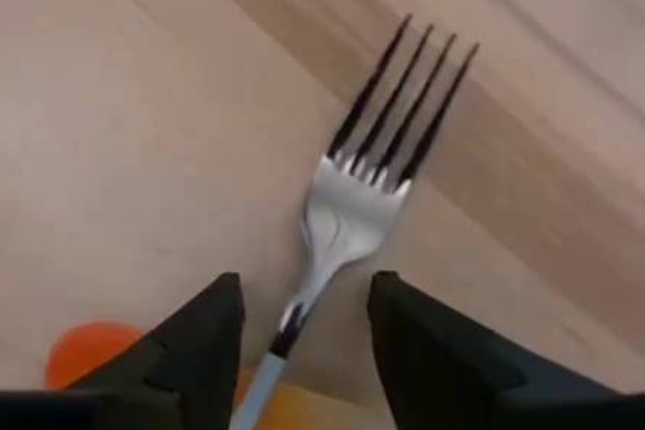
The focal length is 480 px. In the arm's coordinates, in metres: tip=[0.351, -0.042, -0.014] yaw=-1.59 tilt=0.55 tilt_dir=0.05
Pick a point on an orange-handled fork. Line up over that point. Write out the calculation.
Orange-handled fork: pixel (344, 220)
Going straight down, the gripper lands at: (311, 290)
Gap right in the image ~ 0.008 m
Gap up in the image ~ 0.016 m
Image right, in the arm's axes = (cos(yaw), sin(yaw)) = (cos(-1.59), sin(-1.59)) = (-0.019, -1.000)
Image up, in the arm's axes = (-sin(yaw), cos(yaw)) = (1.000, -0.019)
Move = gap right * image right + gap up * image up = 0.008 * (-0.019, -1.000) + 0.016 * (1.000, -0.019) = (0.016, -0.008) m
New position = tip + move = (0.351, -0.042) + (0.016, -0.008) = (0.367, -0.050) m
Length of the move = sqrt(0.016**2 + (-0.008)**2) = 0.018 m
Lined up before the move (within 0.02 m)? 0.018 < 0.02, so yes
